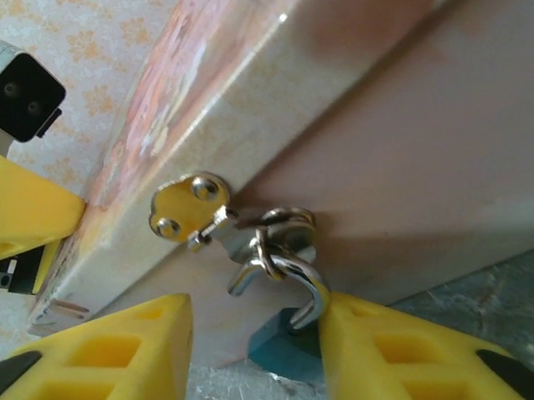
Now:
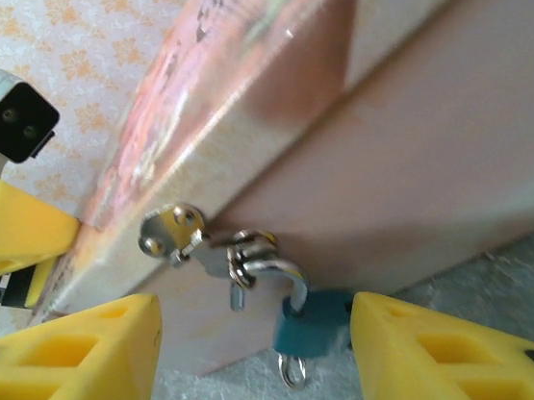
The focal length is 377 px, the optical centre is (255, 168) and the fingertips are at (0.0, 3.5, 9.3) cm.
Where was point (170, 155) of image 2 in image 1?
[189, 112]
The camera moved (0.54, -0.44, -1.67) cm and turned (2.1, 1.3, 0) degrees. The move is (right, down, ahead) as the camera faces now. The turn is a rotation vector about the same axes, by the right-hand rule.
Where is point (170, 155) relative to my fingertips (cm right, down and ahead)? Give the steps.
Match in image 1: (189, 112)
Lens distortion: small
Without the rotation = (189, 112) rotated by (-2.1, -1.3, 0) degrees = (180, 126)
Shift in y = 126 - 155 = -29 px
Pixels from centre = 126 - 168 = -42 px
Depth = (focal length * move down - pixels from centre * move ahead) / shift = (377 * (-0.44) - (-42) * (-1.67)) / (-29) = (-165.88 - 70.14) / (-29) = -236.02 / (-29) = 8.1 cm
Right of the camera = (x - centre x) * depth / focal length = (170 - 255) * 8.1 / 377 = -1.8 cm
Down from the camera = (y - centre y) * depth / focal length = (155 - 168) * 8.1 / 377 = -0.3 cm
Offset = (right, down, depth) - fingertips = (-1.8, -0.3, 8.1) - (0.0, 3.5, 9.3) = (-1.8, -3.8, -1.2) cm
Between the fingers? no
